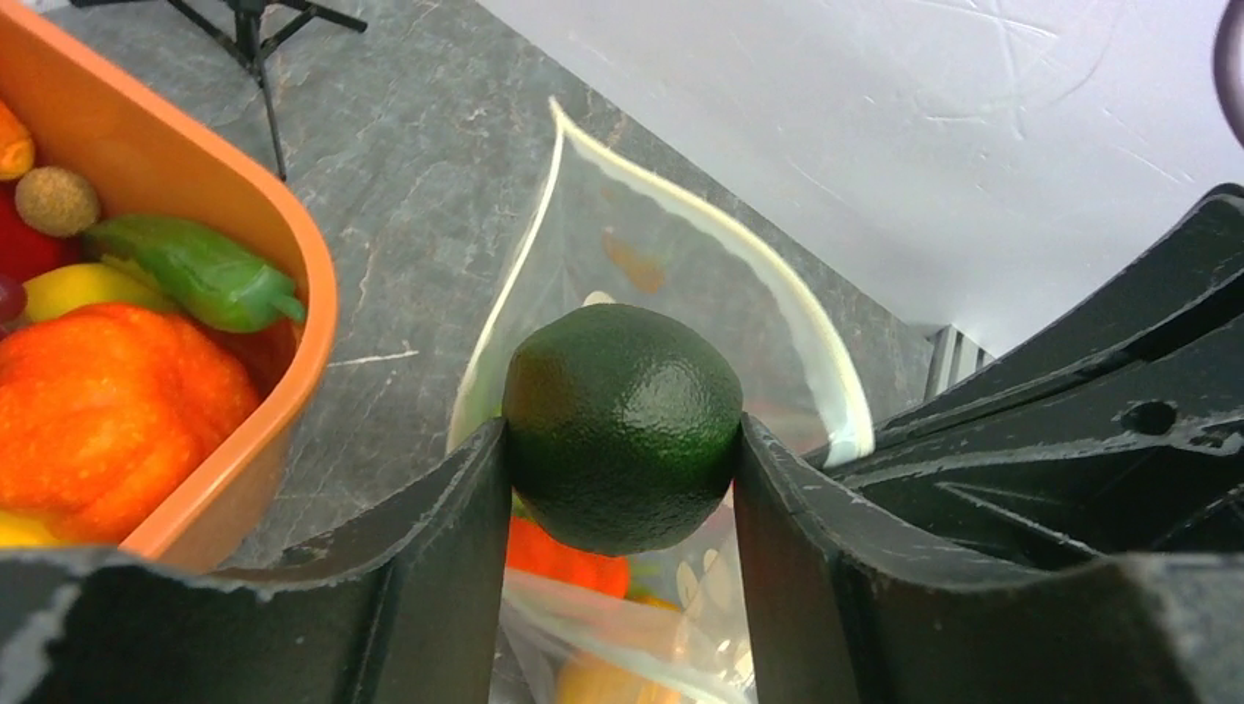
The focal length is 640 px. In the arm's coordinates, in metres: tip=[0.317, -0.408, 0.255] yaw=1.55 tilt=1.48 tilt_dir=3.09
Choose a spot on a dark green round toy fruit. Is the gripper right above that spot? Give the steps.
Dark green round toy fruit: at (622, 421)
Going straight down, the gripper lands at: (623, 432)
Gap right in the image ≈ -0.011 m
Gap up in the image ≈ -0.012 m
Image right, in the arm's axes = (cos(yaw), sin(yaw)) = (cos(1.55), sin(1.55)) = (0.021, 1.000)
Image up, in the arm's axes = (-sin(yaw), cos(yaw)) = (-1.000, 0.021)
Move = gap right · image right + gap up · image up = -0.011 · (0.021, 1.000) + (-0.012) · (-1.000, 0.021) = (0.012, -0.011) m
New position = tip + move = (0.317, -0.408) + (0.012, -0.011) = (0.329, -0.419) m
Distance to move = √(0.012² + (-0.011)²) = 0.016 m
Lined up (within 0.02 m)? 0.016 < 0.02, so yes
